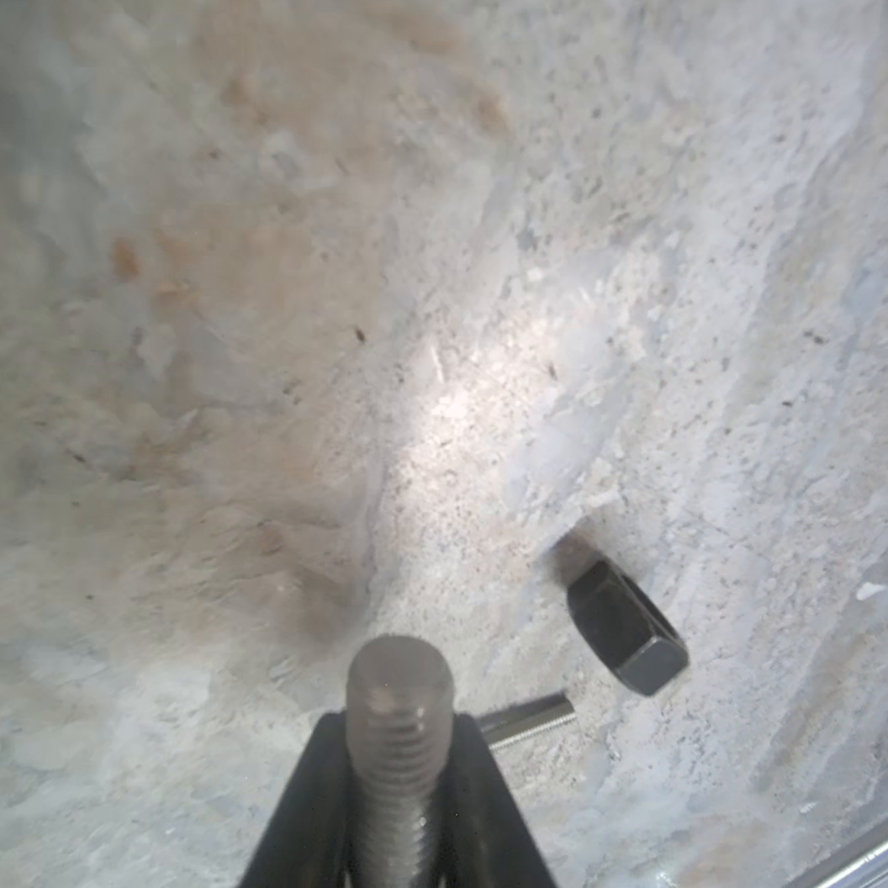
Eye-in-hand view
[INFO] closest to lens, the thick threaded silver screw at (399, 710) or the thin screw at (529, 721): The thick threaded silver screw
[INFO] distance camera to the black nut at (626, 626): 10.5 cm
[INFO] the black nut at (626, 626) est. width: 1.4 cm
